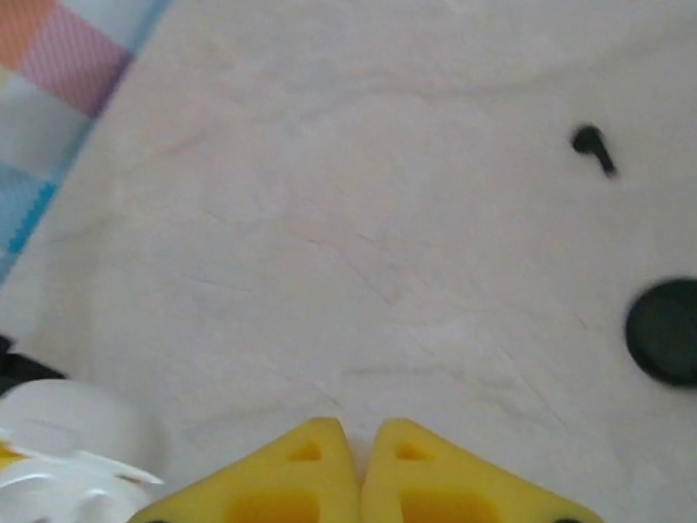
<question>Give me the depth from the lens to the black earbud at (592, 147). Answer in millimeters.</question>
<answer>318</answer>
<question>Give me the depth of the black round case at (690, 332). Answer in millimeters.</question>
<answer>257</answer>
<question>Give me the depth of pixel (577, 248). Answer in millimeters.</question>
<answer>313</answer>
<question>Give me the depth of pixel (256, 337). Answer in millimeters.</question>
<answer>412</answer>
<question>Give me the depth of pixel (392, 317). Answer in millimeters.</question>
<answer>360</answer>
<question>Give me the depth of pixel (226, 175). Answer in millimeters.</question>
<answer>484</answer>
